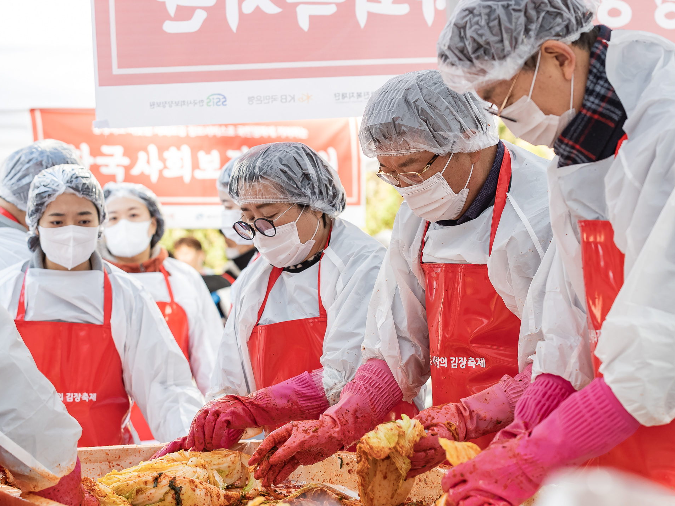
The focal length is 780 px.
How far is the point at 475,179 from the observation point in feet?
8.35

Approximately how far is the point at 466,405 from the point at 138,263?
352 cm

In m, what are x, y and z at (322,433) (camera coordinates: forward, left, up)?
(2.38, 0.04, -0.55)

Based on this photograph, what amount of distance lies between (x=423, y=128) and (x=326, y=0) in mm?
1465

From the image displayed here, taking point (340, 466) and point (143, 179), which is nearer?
point (340, 466)

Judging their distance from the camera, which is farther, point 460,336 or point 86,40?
point 86,40

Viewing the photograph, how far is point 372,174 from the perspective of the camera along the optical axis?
1444 centimetres

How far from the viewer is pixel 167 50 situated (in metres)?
3.62

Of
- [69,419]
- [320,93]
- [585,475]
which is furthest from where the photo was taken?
[320,93]

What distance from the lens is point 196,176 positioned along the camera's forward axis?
6.31 m

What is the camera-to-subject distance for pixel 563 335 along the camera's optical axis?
2023mm

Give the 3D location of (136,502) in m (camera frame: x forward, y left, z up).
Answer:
(2.29, 0.59, -0.74)

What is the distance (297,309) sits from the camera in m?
3.22

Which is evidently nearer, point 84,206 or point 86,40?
point 84,206

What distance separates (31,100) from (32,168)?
1.29 metres

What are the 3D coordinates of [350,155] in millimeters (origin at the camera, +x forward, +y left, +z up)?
(6312, -103, 787)

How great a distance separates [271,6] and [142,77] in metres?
0.68

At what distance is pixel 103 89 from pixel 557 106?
2.38 metres

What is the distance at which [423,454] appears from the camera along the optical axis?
209 centimetres

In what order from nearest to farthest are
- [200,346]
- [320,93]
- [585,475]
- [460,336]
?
[585,475] < [460,336] < [320,93] < [200,346]

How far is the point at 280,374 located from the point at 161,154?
3464 millimetres

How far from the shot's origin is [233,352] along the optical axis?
3.35 m

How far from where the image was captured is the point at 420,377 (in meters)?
2.75
